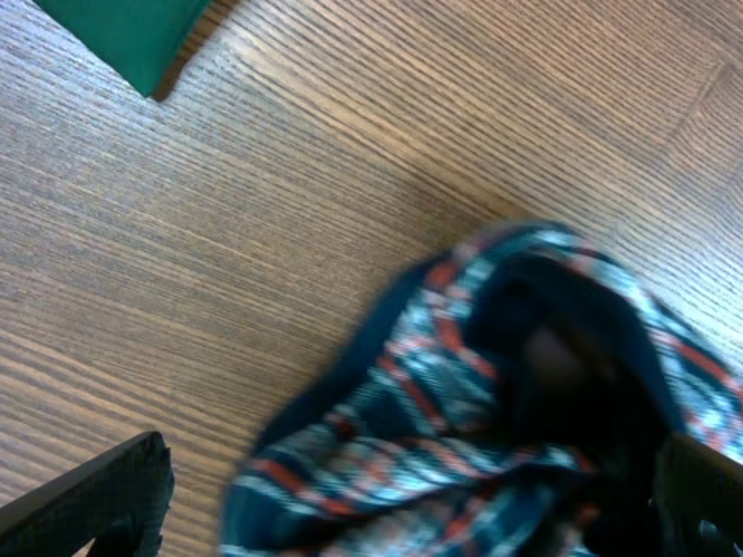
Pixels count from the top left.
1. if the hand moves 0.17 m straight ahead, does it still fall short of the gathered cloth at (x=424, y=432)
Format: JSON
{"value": false}
